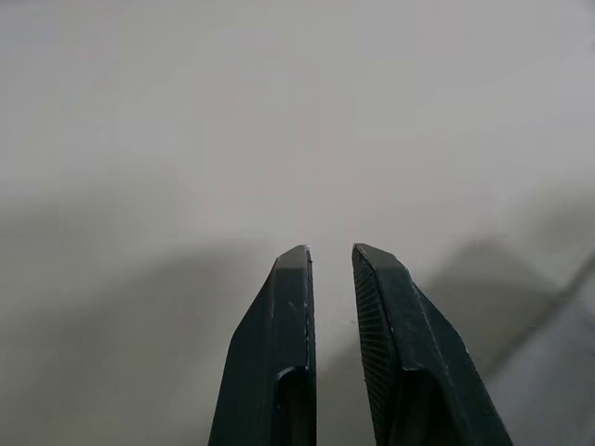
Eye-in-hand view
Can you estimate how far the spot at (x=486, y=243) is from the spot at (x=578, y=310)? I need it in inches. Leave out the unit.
1.8
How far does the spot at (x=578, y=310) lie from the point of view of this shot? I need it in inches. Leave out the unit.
6.2
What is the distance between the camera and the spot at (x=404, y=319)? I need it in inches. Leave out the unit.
2.5
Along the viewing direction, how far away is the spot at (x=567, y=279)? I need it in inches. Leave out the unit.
6.6
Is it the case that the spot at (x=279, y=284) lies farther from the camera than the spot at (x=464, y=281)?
No
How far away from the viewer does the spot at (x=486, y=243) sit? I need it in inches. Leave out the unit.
6.8
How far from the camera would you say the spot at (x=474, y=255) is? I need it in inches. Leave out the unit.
6.6
